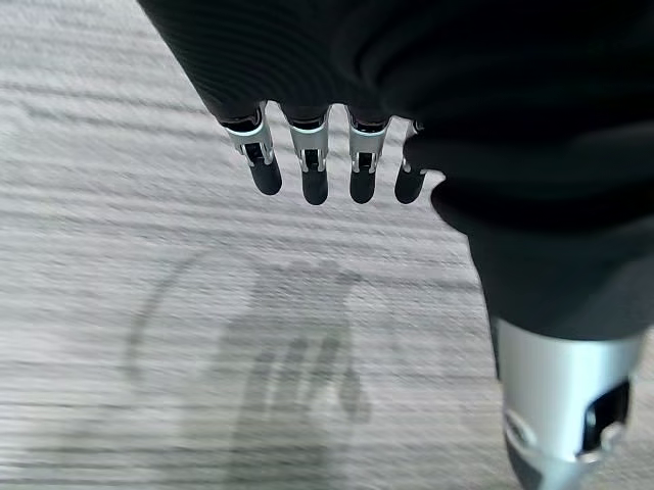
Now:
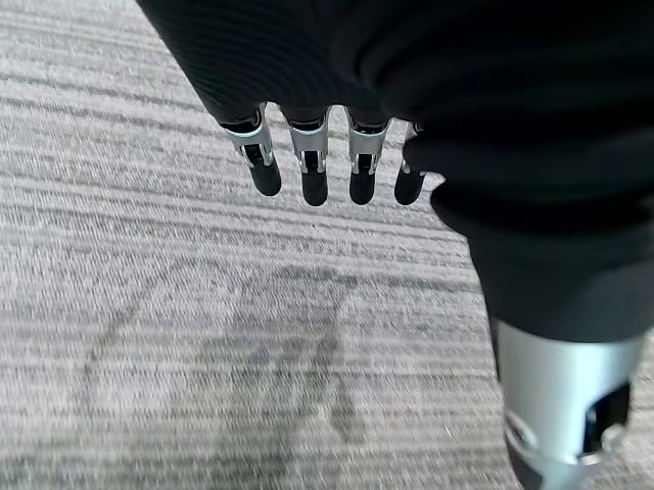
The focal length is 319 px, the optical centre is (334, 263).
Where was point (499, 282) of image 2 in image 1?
on the gripper
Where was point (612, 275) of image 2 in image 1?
on the gripper
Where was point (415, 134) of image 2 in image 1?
on the gripper
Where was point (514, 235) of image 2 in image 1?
on the gripper
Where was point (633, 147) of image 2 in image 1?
on the gripper
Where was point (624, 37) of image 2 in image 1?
on the gripper
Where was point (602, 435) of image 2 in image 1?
on the gripper
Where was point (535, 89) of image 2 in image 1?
on the gripper
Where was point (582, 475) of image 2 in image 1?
on the gripper
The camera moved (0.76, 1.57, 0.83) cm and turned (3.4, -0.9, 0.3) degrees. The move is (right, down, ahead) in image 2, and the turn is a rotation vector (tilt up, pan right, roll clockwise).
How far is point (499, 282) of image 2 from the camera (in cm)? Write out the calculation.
Same point in image 1: it moves with the camera, so can't triangulate
Estimated depth: about 6.5 cm
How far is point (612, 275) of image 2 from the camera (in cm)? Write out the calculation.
Same point in image 1: it moves with the camera, so can't triangulate
Estimated depth: about 5.3 cm
